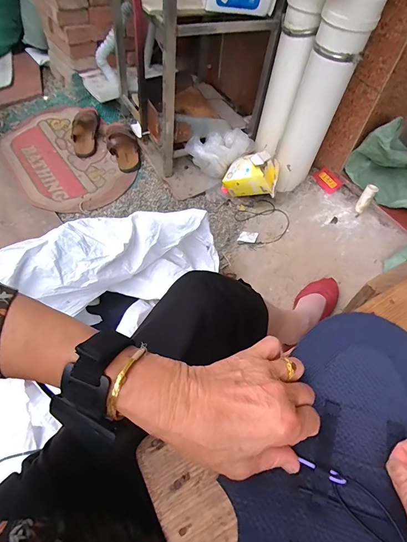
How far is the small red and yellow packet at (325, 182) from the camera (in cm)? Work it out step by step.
Opposite edges: (318, 170), (335, 191)
Physical span across the view ≈ 8.4 cm
Apparent span = √((335 - 318)² + (191 - 170)²) = 27 px
Focal length ≈ 320 px
Distance = focal length · physical span / apparent span = 320 · 8.4 / 27 = 99.6 cm
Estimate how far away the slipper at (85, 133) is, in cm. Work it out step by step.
Opposite edges: (88, 107), (81, 158)
Physical span across the view ≈ 18.9 cm
Apparent span = √((88 - 81)² + (158 - 107)²) = 51 px
Distance = focal length · physical span / apparent span = 320 · 18.9 / 51 = 118.6 cm
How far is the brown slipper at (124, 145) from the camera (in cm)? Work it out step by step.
Opposite edges: (113, 122), (132, 172)
Physical span across the view ≈ 18.7 cm
Apparent span = √((132 - 113)² + (172 - 122)²) = 53 px
Distance = focal length · physical span / apparent span = 320 · 18.7 / 53 = 112.9 cm
